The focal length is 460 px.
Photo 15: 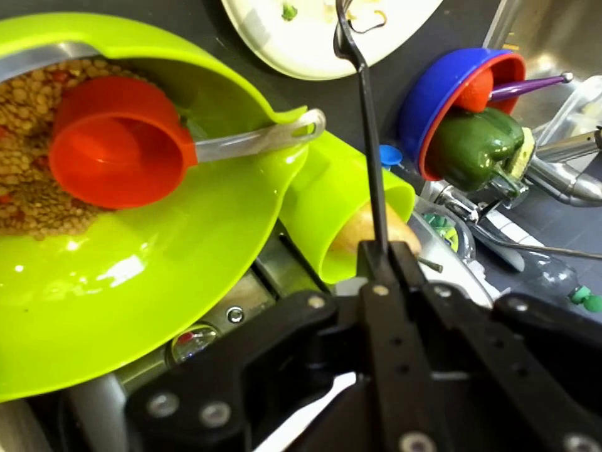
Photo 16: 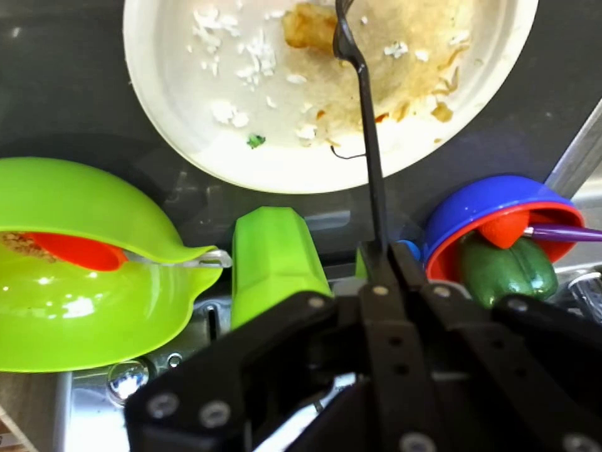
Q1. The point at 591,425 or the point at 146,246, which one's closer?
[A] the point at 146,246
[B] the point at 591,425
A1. [B]

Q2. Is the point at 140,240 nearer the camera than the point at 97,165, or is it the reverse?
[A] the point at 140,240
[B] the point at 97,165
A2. [A]

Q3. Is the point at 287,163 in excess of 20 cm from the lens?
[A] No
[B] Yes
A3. [B]

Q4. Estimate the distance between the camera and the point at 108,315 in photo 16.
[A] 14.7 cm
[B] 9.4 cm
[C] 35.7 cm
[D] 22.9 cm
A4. [C]

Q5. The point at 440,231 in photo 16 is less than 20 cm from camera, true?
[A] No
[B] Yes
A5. [A]

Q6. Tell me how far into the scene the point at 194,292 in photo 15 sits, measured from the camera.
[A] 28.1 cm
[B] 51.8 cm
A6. [A]

